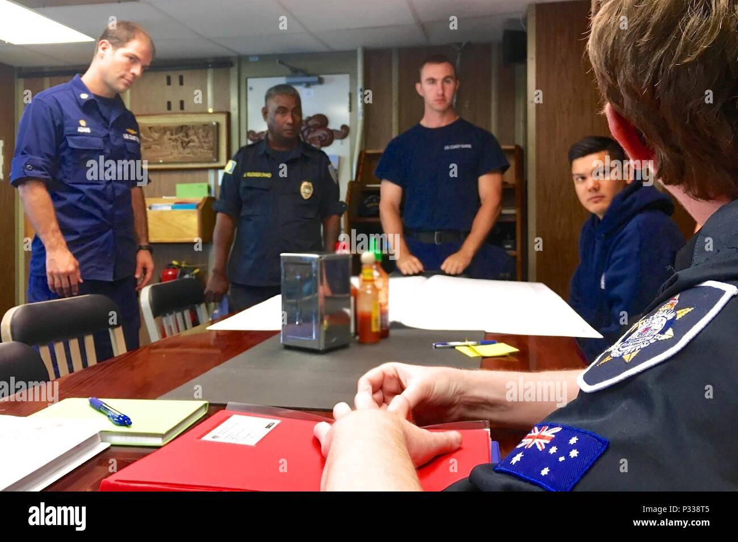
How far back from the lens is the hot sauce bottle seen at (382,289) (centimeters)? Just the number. 135.3
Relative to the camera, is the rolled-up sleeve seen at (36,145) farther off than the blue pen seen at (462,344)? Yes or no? yes
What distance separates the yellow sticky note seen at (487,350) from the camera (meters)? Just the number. 1.356
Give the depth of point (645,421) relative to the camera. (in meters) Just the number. 0.669
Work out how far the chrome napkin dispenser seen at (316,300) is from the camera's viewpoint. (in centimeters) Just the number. 132.1
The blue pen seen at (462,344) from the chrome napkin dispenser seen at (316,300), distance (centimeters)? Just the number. 29.8
